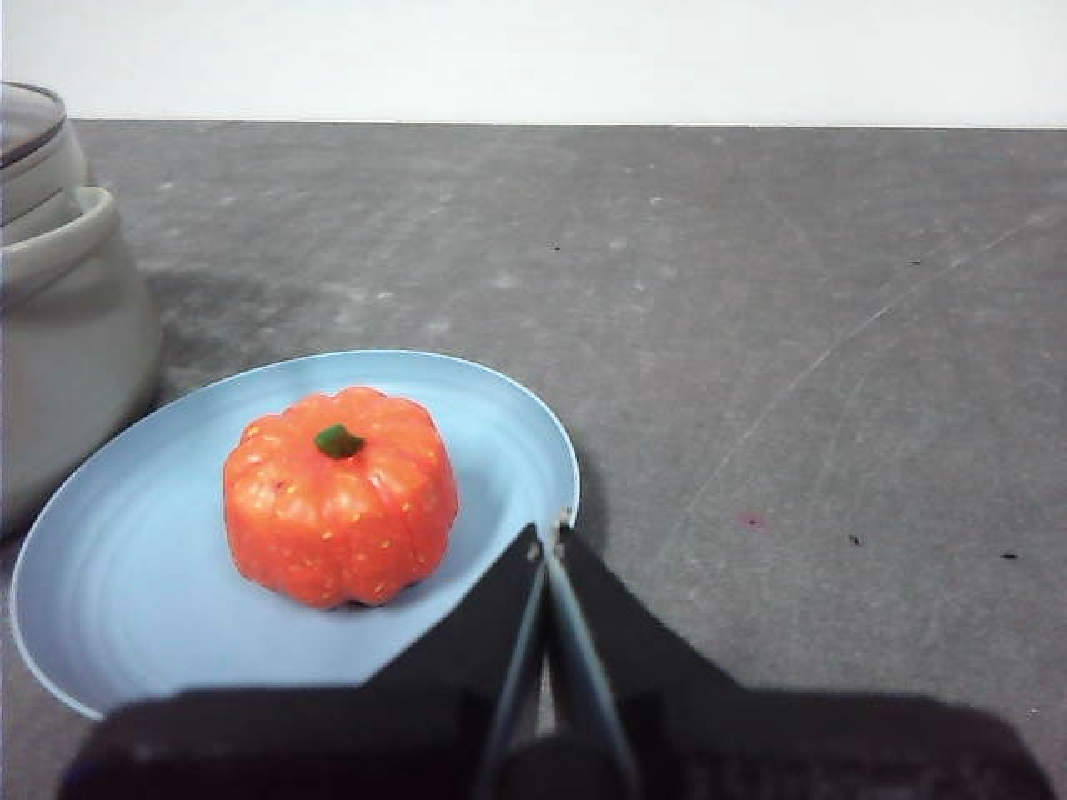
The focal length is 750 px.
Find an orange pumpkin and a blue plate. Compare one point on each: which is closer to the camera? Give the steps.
Orange pumpkin: at (339, 484), depth ≈ 24.0 cm
Blue plate: at (135, 607), depth ≈ 26.9 cm
Depths: 24.0 < 26.9
Closer: orange pumpkin
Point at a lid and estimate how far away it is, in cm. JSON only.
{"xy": [30, 112], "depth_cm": 31.8}
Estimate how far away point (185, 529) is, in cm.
30.1
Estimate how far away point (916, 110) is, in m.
0.673
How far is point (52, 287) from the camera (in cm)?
26.4
